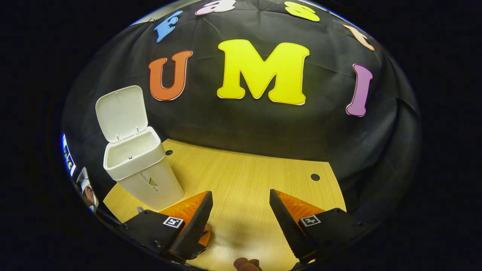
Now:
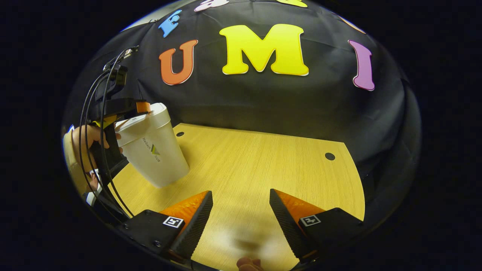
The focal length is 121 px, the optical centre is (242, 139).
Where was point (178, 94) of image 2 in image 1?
[167, 111]
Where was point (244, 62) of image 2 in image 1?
[241, 86]
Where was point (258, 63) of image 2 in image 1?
[255, 88]
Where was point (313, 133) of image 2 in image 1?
[300, 155]
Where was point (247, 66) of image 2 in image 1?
[243, 91]
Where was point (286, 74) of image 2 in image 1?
[282, 103]
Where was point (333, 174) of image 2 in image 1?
[318, 193]
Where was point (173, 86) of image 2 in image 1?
[162, 102]
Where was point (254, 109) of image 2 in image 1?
[246, 133]
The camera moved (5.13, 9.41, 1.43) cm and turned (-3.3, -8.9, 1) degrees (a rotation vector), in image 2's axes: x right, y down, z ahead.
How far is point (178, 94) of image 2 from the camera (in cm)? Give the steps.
Match in image 1: (167, 111)
Lens distortion: too large to triangulate
Depth by eye ~ 60.7 cm
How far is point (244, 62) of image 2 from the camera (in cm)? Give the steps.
Match in image 1: (241, 86)
Lens distortion: too large to triangulate
Depth by eye ~ 41.1 cm
